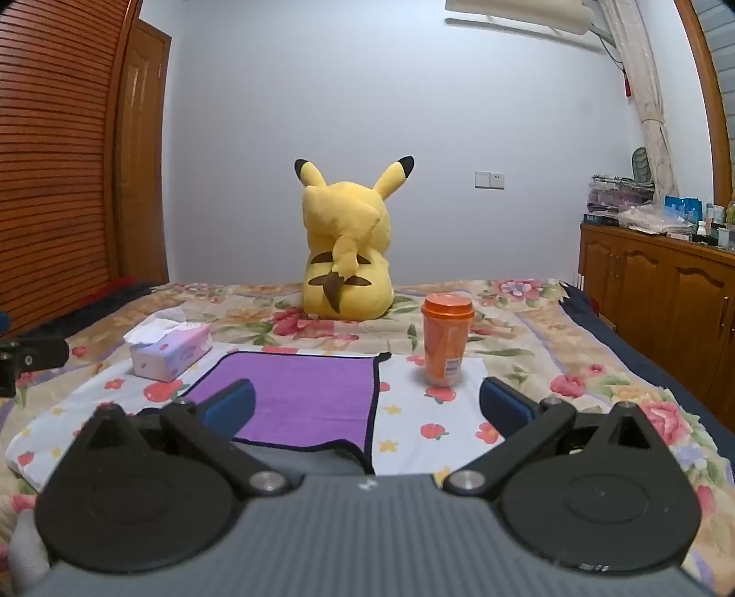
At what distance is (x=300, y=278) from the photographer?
1.906 meters

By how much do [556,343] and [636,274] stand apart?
93.4 cm

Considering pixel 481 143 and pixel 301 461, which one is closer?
pixel 301 461

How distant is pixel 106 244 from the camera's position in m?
0.857

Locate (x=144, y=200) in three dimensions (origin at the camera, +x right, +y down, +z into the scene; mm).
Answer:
(-1331, -591, 1629)

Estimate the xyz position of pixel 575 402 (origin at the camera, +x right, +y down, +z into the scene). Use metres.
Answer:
(0.333, 0.165, 0.463)

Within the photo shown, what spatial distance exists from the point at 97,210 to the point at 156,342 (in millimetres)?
686

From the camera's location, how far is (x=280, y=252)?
187.0 cm

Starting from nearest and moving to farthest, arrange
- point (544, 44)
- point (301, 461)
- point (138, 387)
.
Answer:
point (301, 461) < point (138, 387) < point (544, 44)

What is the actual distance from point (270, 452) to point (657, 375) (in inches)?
27.59

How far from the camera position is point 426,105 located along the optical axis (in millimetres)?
1594

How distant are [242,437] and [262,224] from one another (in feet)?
5.389

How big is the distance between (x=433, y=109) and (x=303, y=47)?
841mm

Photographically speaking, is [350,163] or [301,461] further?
[350,163]

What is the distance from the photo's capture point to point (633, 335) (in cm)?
119.8

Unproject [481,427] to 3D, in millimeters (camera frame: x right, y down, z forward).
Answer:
(144, 164, 403)

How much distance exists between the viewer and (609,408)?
425 millimetres

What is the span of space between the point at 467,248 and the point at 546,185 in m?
0.596

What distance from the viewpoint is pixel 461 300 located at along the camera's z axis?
1.634ft

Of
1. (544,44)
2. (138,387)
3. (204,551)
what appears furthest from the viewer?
(544,44)

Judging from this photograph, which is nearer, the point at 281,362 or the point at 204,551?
the point at 204,551

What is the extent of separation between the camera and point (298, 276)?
1.904 m

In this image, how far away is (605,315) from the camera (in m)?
1.451
